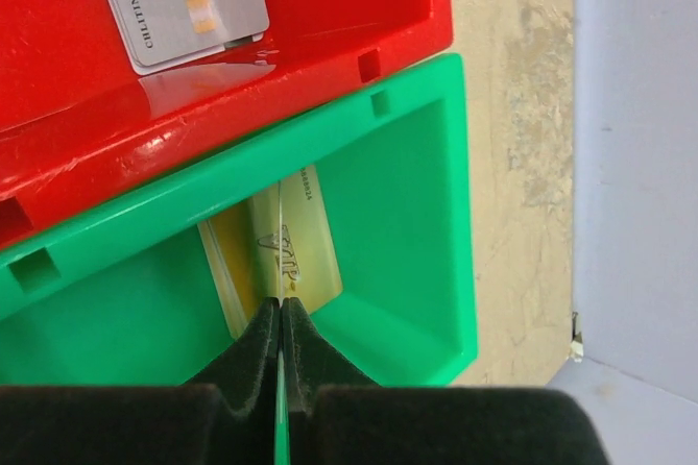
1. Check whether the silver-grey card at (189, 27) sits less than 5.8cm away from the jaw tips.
no
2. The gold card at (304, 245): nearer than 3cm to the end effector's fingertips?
no
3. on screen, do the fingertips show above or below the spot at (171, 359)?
above
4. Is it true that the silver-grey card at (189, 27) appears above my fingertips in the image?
yes
